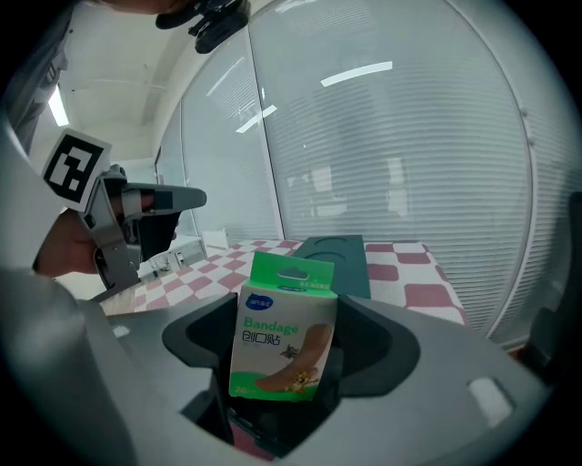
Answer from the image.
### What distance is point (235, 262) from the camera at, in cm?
50

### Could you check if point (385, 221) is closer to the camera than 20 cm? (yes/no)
no

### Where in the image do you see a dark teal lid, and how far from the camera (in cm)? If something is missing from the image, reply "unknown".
(335, 258), 26 cm

